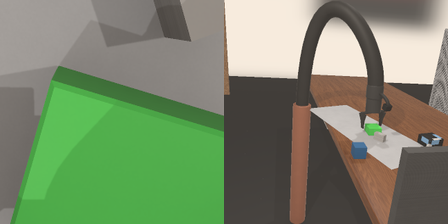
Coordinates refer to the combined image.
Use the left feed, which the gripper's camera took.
- Work out which of the block @ x=127, y=190 and pixel x=186, y=45 is closer to the camera.
A) pixel x=186, y=45
B) the block @ x=127, y=190
- B) the block @ x=127, y=190
- Please tell me the depth of pixel x=51, y=141 as seen from the camera.
A) 3.2 in
B) 2.1 in
C) 1.4 in
D) 0.9 in
- A) 3.2 in
- Looking at this photo, would you say pixel x=97, y=153 is nearer to the camera than pixel x=1, y=197?
A) Yes
B) No
- A) Yes
- dist pixel x=97, y=153 to the block @ x=127, y=190?
- 0.5 in.
